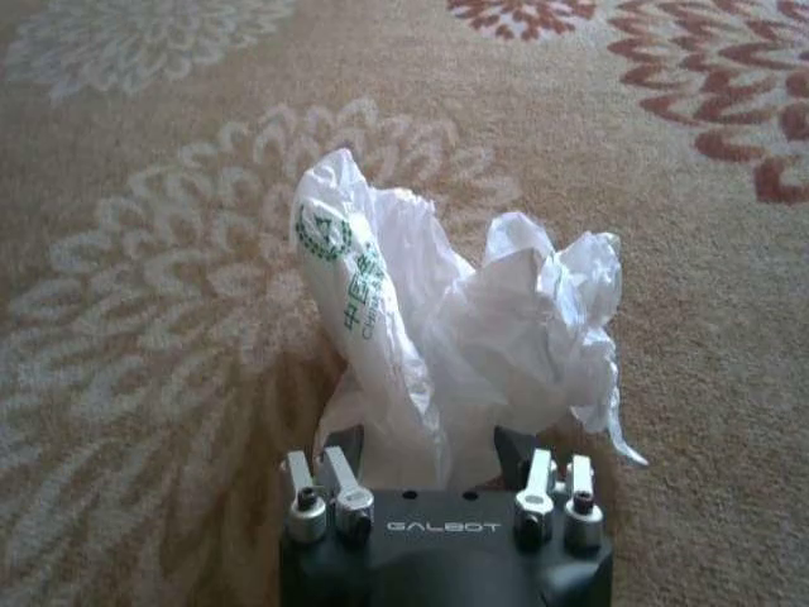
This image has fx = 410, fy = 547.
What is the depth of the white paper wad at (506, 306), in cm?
22.4
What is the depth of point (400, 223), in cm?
25.4
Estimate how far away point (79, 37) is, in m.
0.635
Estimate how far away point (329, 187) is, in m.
0.232
